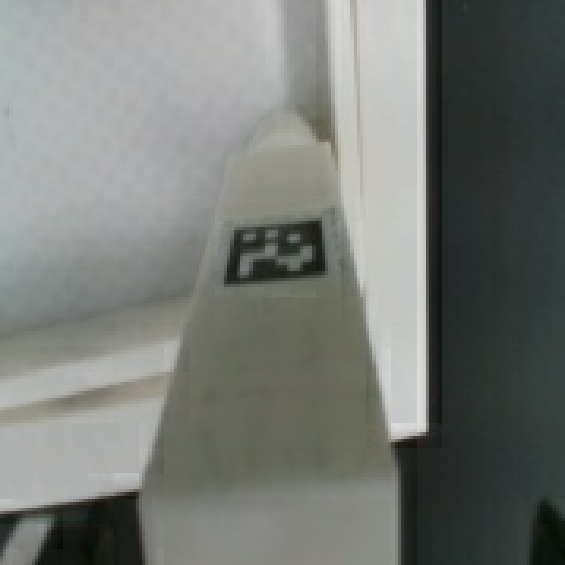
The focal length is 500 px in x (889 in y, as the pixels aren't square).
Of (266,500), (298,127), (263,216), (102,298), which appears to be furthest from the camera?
(102,298)

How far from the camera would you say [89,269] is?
197 mm

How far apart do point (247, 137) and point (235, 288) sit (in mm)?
97

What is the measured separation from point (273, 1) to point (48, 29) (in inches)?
3.15

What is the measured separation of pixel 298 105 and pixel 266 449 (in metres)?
0.131

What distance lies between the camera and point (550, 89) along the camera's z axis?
184 millimetres

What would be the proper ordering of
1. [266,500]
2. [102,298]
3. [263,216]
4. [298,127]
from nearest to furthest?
[266,500] → [263,216] → [298,127] → [102,298]

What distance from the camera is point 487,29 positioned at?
7.10 inches

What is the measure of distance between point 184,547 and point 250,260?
4.7 centimetres

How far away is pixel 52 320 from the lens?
0.660 feet

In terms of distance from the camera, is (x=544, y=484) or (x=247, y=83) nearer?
(x=247, y=83)

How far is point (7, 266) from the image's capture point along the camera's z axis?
0.648 ft

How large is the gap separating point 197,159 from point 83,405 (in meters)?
0.064

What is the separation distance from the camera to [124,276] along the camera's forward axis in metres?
0.197

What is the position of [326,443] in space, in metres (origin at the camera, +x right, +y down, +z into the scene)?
(0.006, 0.012, 0.064)

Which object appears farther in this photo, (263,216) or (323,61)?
(323,61)

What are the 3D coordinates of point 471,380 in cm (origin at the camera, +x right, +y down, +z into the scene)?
(7.9, 2.3, 20.6)

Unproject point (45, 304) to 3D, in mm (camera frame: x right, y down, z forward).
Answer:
(-93, 5, 200)

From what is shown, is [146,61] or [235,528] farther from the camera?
[146,61]

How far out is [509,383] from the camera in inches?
8.13

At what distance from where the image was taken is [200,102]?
185 millimetres

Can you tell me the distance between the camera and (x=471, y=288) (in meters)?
0.199

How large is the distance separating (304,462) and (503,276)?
0.161 metres
